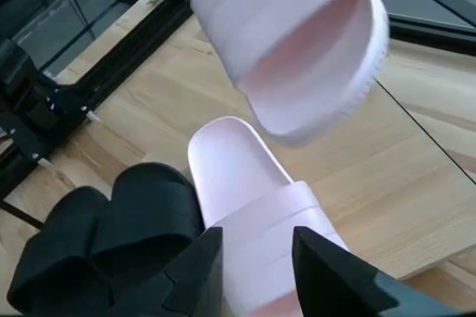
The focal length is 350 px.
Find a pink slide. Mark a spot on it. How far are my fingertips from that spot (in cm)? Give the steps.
Where the fingertips would meet: pixel (262, 240), depth: about 10.9 cm
Pink slide: pixel (298, 35), depth: about 20.8 cm
Forward = object depth - fingertip depth = 20.8 - 10.9 = 9.9 cm
Right of the fingertips: about 3.1 cm
Down from the fingertips: about -10.5 cm
Total distance = sqrt(forward^2 + right^2 + down^2) = sqrt(9.9^2 + 3.1^2 + (-10.5)^2) = 14.8 cm
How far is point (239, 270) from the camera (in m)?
0.253
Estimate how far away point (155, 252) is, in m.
0.310
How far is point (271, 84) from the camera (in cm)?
22.1
